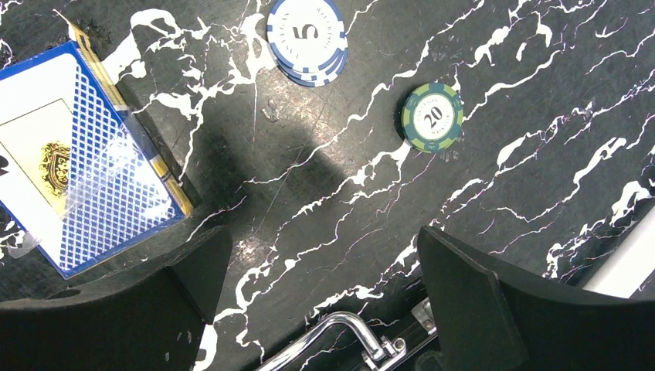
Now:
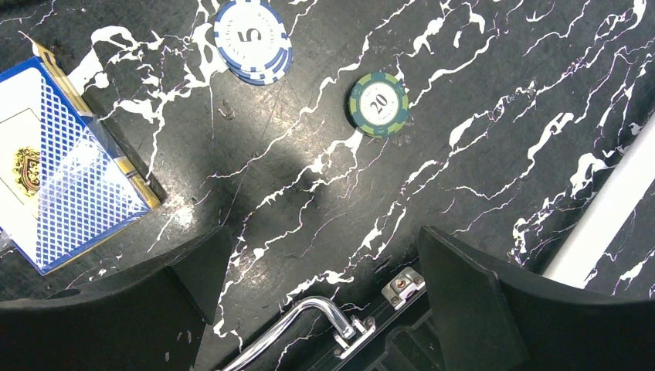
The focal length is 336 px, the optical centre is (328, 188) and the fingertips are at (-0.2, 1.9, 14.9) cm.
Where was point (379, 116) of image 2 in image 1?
[431, 130]
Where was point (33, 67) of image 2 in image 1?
[68, 53]
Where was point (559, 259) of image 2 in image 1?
[590, 286]
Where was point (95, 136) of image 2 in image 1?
[131, 134]
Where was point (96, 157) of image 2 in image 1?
[131, 157]
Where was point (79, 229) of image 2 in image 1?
[107, 233]
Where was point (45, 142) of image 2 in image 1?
[77, 137]
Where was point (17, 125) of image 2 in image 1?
[47, 117]
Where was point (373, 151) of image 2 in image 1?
[419, 165]
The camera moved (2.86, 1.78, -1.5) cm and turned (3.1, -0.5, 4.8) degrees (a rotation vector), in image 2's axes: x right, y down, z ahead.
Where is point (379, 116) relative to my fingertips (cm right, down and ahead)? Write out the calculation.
Match in image 1: (431, 130)
Lens distortion: small
Corrected for the turn = (431, 130) rotated by (-3.1, 0.5, -4.8) degrees = (429, 140)
Shift in x = 429 - 379 = 50 px
Pixels from centre = 429 - 328 = 101 px
Depth = (focal length * move right - pixels from centre * move ahead) / shift = (336 * 2.86 - 101 * (-1.5)) / 50 = (960.96 - (-151.5)) / 50 = 1112.46 / 50 = 22.2 cm
Right of the camera = (x - centre x) * depth / focal length = (379 - 328) * 22.2 / 336 = 3.4 cm
Down from the camera = (y - centre y) * depth / focal length = (116 - 188) * 22.2 / 336 = -4.8 cm
Offset = (right, down, depth) - fingertips = (3.4, -4.8, 22.2) - (-0.2, 1.9, 14.9) = (3.6, -6.7, 7.3) cm
Would closing now pinch that exact spot? no
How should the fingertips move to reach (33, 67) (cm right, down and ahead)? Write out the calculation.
Match in image 1: (68, 53)
Lens distortion: small
Corrected for the turn = (68, 53) rotated by (-3.1, 0.5, -4.8) degrees = (68, 96)
Shift in x = 68 - 33 = 35 px
Pixels from centre = 68 - 328 = -260 px
Depth = (focal length * move right - pixels from centre * move ahead) / shift = (336 * 2.86 - (-260) * (-1.5)) / 35 = (960.96 - 390) / 35 = 570.96 / 35 = 16.3 cm
Right of the camera ≈ -14.5 cm
Down from the camera ≈ -6.0 cm
Offset = (right, down, depth) - fingertips = (-14.5, -6.0, 16.3) - (-0.2, 1.9, 14.9) = (-14.3, -7.9, 1.4) cm
Would closing now pinch that exact spot? no
